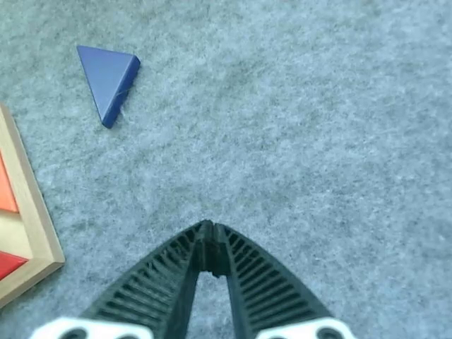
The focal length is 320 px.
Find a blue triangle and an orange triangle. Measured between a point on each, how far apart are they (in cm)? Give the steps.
Blue triangle: at (110, 70), depth ≈ 19.3 cm
Orange triangle: at (8, 204), depth ≈ 18.0 cm
Difference across the image ≈ 9.5 cm
Depth difference = 19.3 - 18.0 = 1.3 cm
Distance = sqrt(difference across the image^2 + depth difference^2) = sqrt(9.5^2 + 1.3^2) = 9.6 cm
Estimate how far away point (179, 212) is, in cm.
16.3
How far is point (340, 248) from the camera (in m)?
0.141
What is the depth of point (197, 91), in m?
0.185
